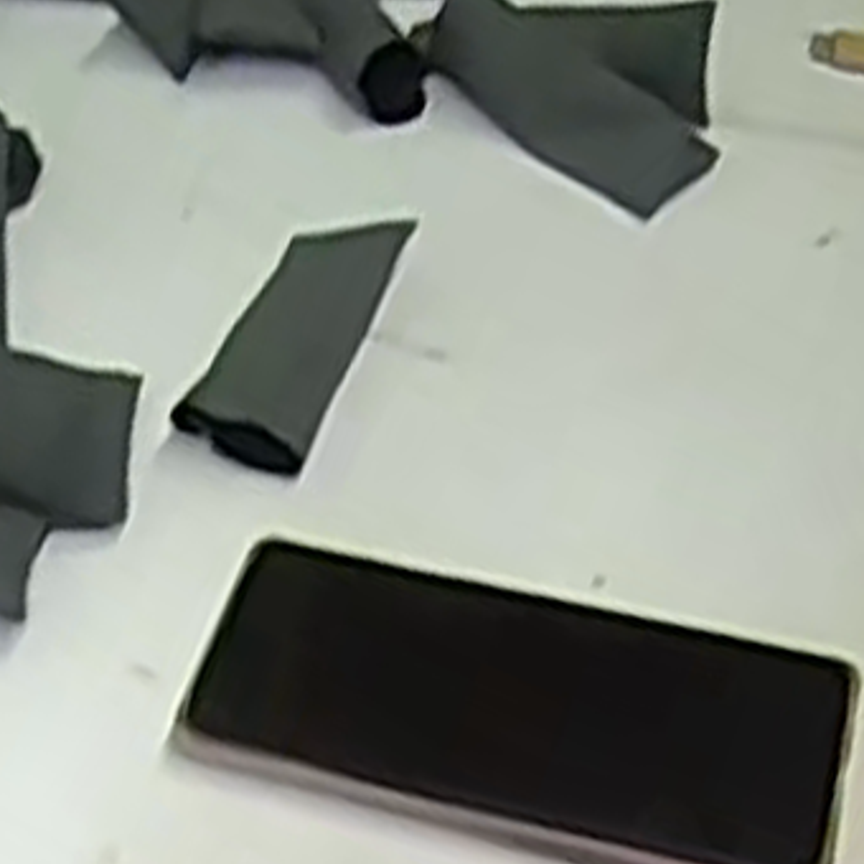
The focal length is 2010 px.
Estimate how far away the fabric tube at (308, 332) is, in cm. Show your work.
Endpoints: (391, 220), (266, 473)
Actual size ≈ 8.5 cm
Size in the image = √((391 − 266)² + (473 − 220)²) = 282 px
Distance from the camera = focal length × actual size ÷ size in the image = 2010 × 8.5 ÷ 282 = 60.6 cm
